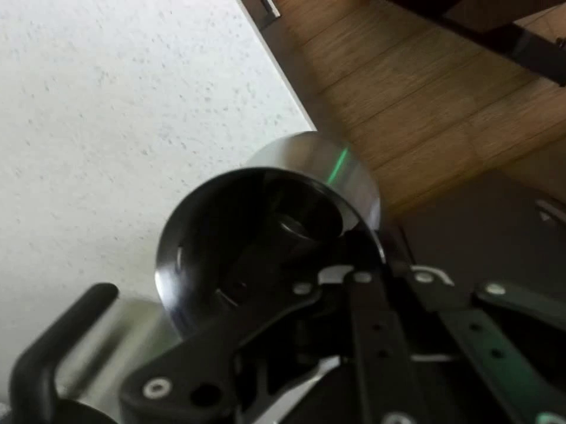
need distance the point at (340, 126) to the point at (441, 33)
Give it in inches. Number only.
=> 13.9
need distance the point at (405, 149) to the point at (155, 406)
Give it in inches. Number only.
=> 48.8
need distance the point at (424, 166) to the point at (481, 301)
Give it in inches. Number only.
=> 47.0
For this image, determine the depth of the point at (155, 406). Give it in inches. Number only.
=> 3.1
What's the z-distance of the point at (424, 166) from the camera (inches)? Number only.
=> 49.1
